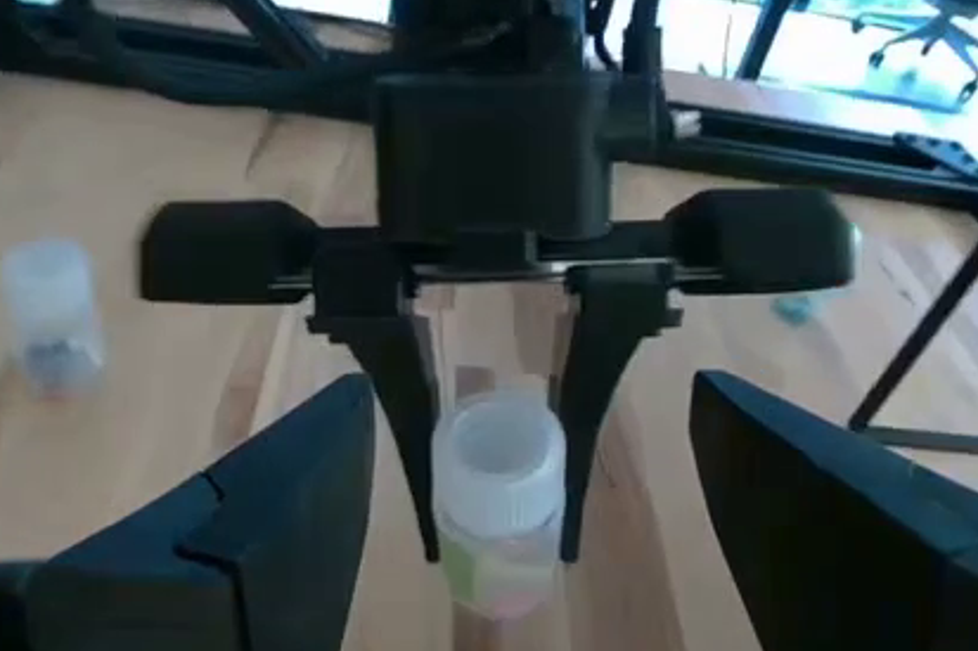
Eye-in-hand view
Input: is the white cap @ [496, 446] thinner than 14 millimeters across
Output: No
